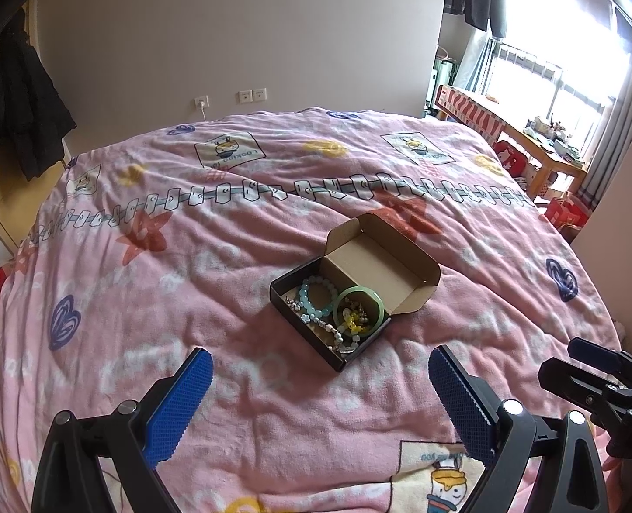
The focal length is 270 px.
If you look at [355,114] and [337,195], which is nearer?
[337,195]

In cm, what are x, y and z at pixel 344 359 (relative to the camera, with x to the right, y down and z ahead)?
(3.5, 12.4, 30.8)

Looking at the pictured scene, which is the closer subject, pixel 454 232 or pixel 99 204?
pixel 454 232

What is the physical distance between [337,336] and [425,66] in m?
1.962

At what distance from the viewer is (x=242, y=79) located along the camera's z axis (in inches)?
55.23

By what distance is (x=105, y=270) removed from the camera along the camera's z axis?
1.372 feet

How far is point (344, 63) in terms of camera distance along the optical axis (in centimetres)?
140.9

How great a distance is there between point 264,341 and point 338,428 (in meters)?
0.157

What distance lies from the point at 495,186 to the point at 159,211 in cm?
88.1

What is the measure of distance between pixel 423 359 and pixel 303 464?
0.713 ft

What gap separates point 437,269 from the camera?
39.9cm

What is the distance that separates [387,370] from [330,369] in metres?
0.079

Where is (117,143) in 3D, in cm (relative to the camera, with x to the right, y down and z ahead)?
(-76.6, -45.9, 76.7)

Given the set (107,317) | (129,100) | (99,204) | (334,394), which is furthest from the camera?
(129,100)

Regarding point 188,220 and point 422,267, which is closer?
point 422,267

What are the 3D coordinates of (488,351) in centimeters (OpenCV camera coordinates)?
(27.7, 14.7, 34.5)

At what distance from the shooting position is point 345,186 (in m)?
0.573

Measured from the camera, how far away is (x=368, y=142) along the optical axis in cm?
72.3

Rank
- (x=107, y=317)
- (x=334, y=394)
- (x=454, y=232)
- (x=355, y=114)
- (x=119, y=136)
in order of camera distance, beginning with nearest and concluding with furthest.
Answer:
1. (x=334, y=394)
2. (x=107, y=317)
3. (x=454, y=232)
4. (x=355, y=114)
5. (x=119, y=136)

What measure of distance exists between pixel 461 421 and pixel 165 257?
0.504m

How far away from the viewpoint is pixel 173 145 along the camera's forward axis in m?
0.724

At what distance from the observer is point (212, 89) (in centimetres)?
140.6

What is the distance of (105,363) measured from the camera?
30.2 centimetres
